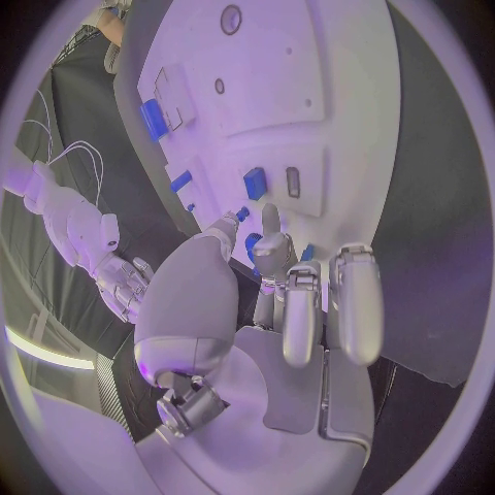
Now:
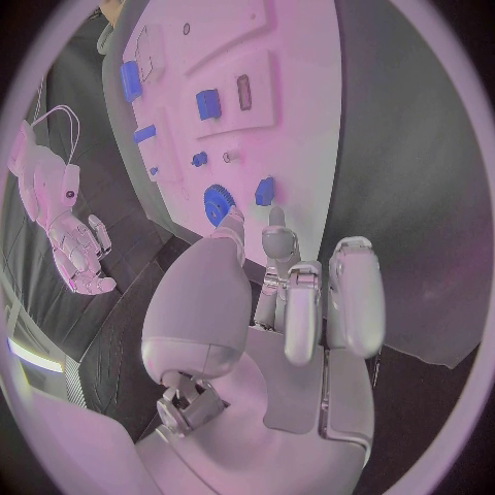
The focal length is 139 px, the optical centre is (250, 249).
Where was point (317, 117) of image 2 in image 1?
[359, 216]
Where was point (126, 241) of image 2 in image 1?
[157, 249]
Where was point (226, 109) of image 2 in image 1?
[273, 188]
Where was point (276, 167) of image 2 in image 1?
[318, 242]
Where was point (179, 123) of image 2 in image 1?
[218, 177]
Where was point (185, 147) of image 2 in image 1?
[225, 198]
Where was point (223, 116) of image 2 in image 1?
[269, 192]
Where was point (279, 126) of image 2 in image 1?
[324, 214]
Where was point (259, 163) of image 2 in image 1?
[302, 234]
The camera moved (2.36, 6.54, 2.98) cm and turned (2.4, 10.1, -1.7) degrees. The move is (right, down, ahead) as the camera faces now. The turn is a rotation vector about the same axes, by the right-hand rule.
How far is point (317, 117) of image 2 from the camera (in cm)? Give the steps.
Match in image 1: (359, 216)
Lens distortion: too large to triangulate
Estimated depth ≈ 8.1 cm
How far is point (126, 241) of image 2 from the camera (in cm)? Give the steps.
Match in image 1: (157, 249)
Lens distortion: too large to triangulate
Estimated depth ≈ 89.6 cm
